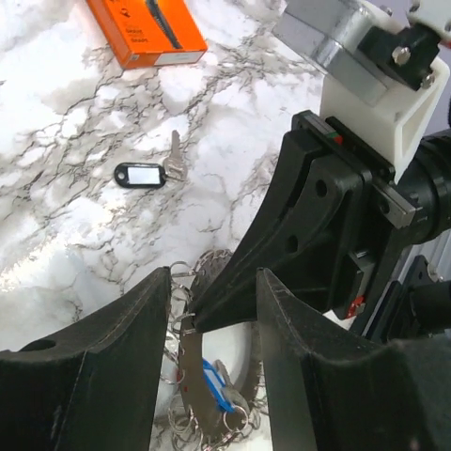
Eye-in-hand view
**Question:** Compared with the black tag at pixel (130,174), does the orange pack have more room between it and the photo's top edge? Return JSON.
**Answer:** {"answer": "no"}

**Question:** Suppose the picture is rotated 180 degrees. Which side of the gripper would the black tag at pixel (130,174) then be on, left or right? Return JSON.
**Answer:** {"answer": "right"}

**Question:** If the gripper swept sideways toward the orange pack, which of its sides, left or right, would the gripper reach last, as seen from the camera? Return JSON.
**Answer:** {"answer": "left"}

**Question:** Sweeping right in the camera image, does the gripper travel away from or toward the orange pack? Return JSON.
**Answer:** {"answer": "away from"}

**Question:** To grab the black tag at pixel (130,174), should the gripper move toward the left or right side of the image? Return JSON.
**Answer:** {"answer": "left"}

